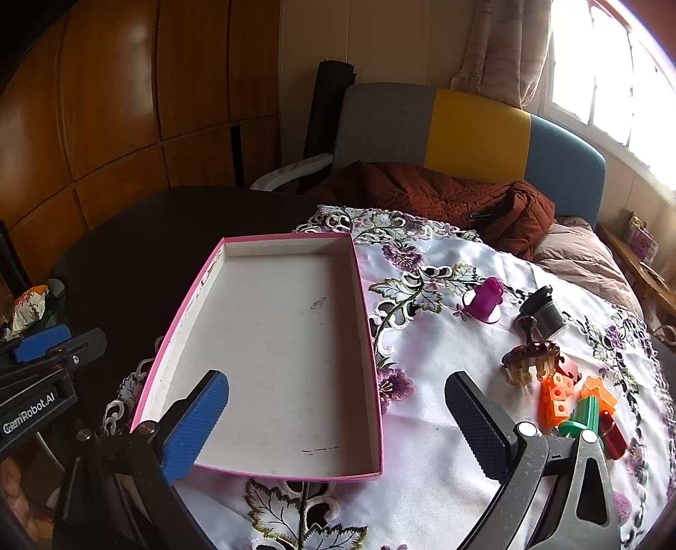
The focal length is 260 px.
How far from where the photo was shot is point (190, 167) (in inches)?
34.57

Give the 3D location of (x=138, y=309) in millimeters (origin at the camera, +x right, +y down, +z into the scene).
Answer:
(-266, 18, 276)

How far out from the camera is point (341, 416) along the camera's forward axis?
0.191 metres

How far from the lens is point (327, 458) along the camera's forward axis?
164 mm

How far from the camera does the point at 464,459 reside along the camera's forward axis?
159 mm

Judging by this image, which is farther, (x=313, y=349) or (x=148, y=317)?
(x=148, y=317)

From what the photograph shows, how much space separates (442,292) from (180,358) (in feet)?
1.030

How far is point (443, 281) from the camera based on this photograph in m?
0.333

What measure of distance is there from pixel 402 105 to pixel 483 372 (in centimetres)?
97.5

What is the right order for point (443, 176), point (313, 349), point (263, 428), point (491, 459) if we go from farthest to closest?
point (443, 176) → point (313, 349) → point (263, 428) → point (491, 459)

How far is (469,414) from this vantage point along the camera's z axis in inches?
3.24

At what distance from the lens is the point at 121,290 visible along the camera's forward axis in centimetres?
30.5

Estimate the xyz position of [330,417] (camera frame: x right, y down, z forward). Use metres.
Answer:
(-0.005, 0.096, 0.190)

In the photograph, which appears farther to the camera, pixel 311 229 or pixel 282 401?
pixel 311 229

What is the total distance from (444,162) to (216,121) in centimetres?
97.8

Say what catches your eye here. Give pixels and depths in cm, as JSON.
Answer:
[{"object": "empty pink-rimmed box", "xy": [279, 351], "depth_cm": 23.8}, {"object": "rust jacket", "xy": [444, 203], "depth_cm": 64.9}, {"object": "flowered tablecloth", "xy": [427, 351], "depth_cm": 24.5}, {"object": "purple cup-shaped toy", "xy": [486, 299], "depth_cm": 27.6}, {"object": "black cup", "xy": [545, 315], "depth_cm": 24.6}]

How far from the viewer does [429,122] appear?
0.751 m

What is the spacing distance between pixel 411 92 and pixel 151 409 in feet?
3.722
